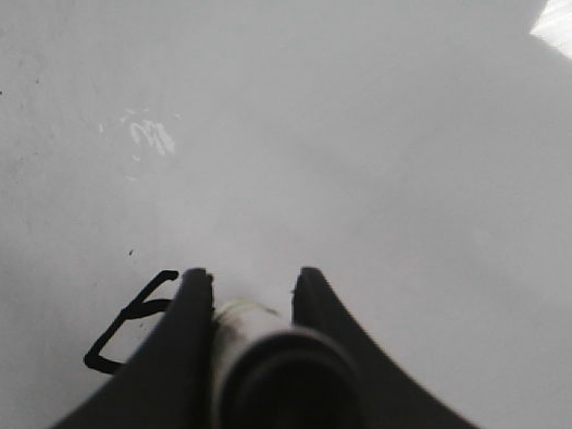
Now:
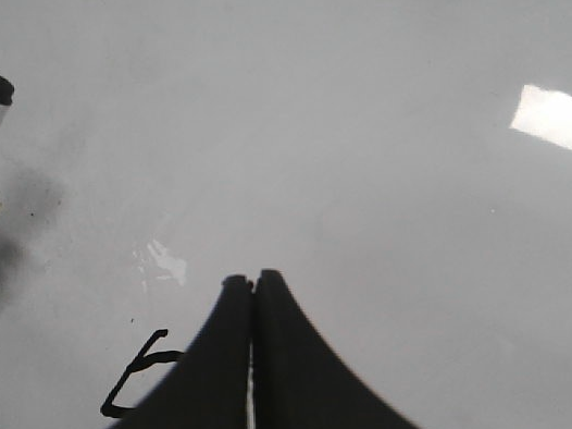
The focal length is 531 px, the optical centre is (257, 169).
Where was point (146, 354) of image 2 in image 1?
[147, 299]
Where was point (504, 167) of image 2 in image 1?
out of view
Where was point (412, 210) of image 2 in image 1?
[562, 158]
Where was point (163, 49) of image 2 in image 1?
out of view
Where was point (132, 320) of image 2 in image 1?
[130, 252]
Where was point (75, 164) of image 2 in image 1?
[61, 29]
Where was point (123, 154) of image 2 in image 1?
[128, 22]
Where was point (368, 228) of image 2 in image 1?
[486, 175]
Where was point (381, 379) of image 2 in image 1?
[478, 389]
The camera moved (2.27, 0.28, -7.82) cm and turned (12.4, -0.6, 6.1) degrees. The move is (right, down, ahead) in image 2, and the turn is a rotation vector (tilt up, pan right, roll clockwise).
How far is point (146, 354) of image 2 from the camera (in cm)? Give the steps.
Match in image 1: (147, 299)
Lens distortion: small
With the camera's turn undone = (147, 299) rotated by (-12.4, 0.6, -6.1) degrees = (166, 441)
Shift in y = 441 - 354 = 87 px
Pixels from centre = 441 - 169 = 272 px
Depth = (focal length × move down - pixels from centre × move ahead) / shift = (531 × 0.28 - 272 × (-7.82)) / 87 = (148.68 - (-2127.04)) / 87 = 2275.72 / 87 = 26.2 cm
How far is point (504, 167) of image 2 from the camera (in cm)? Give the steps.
Match in image 1: out of view, so can't triangulate
Depth by eye ≈ 22.0 cm
